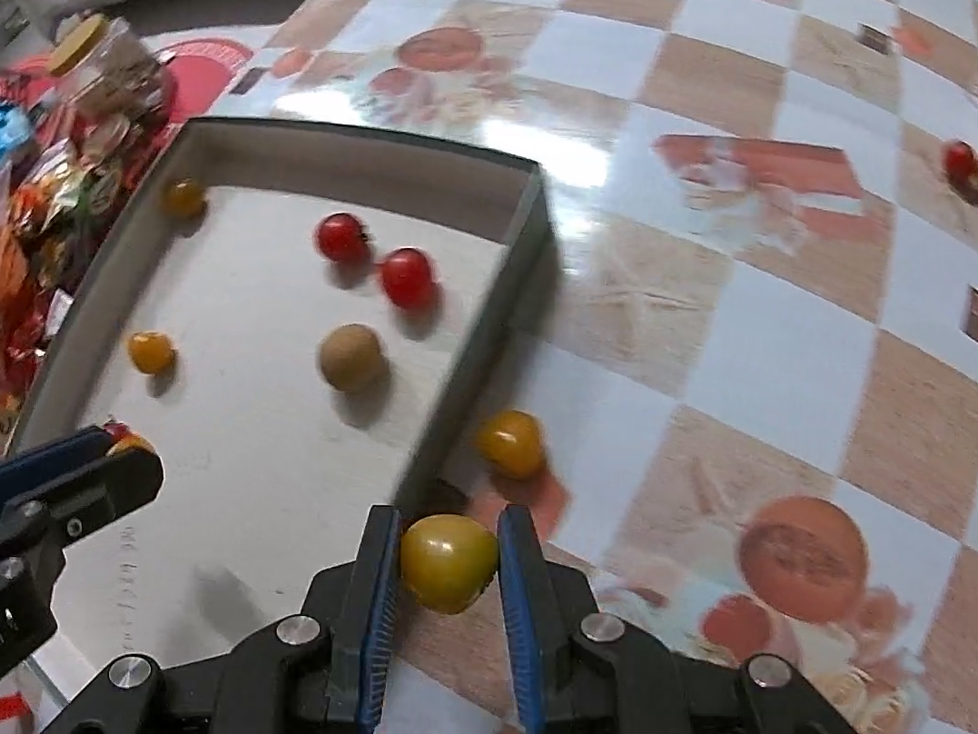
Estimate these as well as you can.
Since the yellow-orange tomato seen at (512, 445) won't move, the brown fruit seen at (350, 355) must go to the right in the image to meet it.
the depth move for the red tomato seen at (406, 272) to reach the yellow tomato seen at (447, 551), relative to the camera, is closer
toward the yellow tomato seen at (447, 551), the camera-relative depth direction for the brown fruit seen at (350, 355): closer
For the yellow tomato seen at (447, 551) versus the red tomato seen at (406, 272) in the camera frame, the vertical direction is down.
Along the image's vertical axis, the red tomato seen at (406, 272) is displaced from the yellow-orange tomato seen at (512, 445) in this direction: up.
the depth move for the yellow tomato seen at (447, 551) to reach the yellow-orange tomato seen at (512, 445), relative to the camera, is farther
